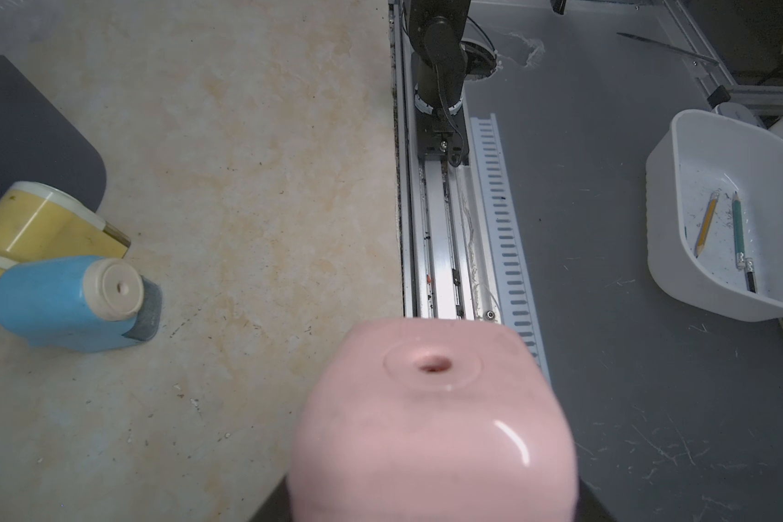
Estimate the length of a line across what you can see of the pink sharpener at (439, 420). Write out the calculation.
Actual size ≈ 5.1 cm
Opposite edges: (300, 420), (565, 420)
Apparent size = 565 - 300 = 265 px
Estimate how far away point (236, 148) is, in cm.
34.6
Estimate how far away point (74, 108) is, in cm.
34.6
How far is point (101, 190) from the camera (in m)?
0.314
